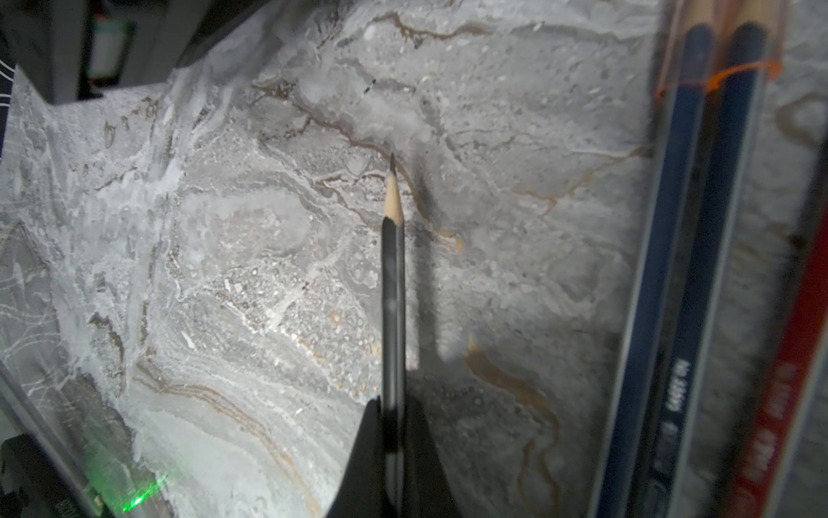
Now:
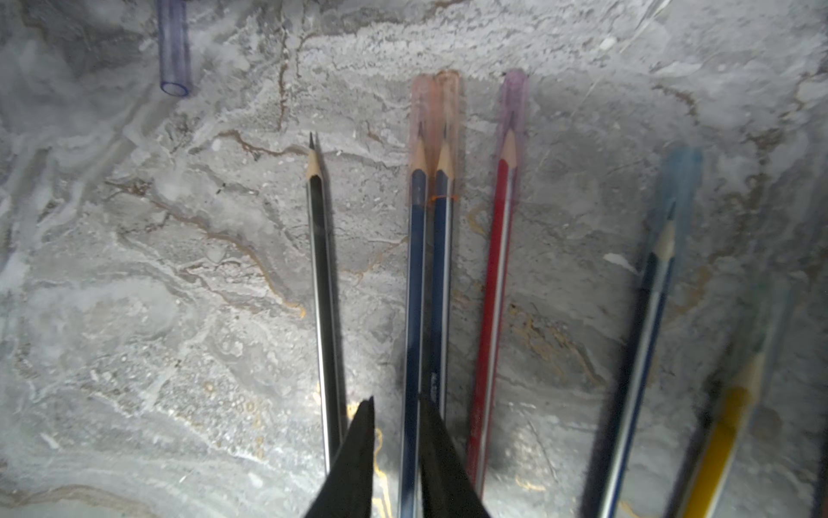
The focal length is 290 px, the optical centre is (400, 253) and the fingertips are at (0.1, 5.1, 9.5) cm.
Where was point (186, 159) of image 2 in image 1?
[334, 54]
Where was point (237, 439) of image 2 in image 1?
[361, 384]
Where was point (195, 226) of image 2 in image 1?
[337, 132]
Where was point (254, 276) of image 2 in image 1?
[400, 194]
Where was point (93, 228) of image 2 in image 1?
[237, 134]
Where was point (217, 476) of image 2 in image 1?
[335, 419]
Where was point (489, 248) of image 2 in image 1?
[819, 169]
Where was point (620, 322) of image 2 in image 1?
out of view
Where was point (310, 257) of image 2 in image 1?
[477, 172]
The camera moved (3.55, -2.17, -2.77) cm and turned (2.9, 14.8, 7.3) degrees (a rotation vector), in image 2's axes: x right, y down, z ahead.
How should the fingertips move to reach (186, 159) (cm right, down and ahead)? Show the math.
In image 1: (334, 54)
Lens distortion: small
Corrected for the turn = (334, 54) rotated by (-2.9, -14.8, -7.3) degrees = (225, 70)
Shift in y = 70 - 159 = -89 px
Pixels from centre = 70 - 253 = -183 px
Depth = (focal length × move down - pixels from centre × move ahead) / shift = (290 × (-2.17) - (-183) × (-2.77)) / (-89) = (-629.3 - 506.91) / (-89) = -1136.21 / (-89) = 12.8 cm
Right of the camera ≈ -9.5 cm
Down from the camera ≈ -3.8 cm
From the fingertips = (right, down, depth) - fingertips = (-9.5, -3.8, 12.8) - (0.1, 5.1, 9.5) = (-9.6, -8.9, 3.3) cm
Between the fingers? no
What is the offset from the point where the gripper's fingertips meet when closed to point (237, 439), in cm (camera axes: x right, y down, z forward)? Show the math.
In image 1: (361, 384)
Lens distortion: small
Corrected for the turn = (361, 384) rotated by (-2.9, -14.8, -7.3) degrees = (298, 421)
Shift in x = 298 - 237 = 61 px
Pixels from centre = 298 - 400 = -102 px
Depth = (focal length × move right - pixels from centre × move ahead) / shift = (290 × 3.55 - (-102) × (-2.77)) / 61 = (1029.5 - 282.54) / 61 = 746.96 / 61 = 12.2 cm
Right of the camera ≈ -6.9 cm
Down from the camera ≈ 7.3 cm
From the fingertips = (right, down, depth) - fingertips = (-6.9, 7.3, 12.2) - (0.1, 5.1, 9.5) = (-7.0, 2.2, 2.7) cm
Between the fingers? no
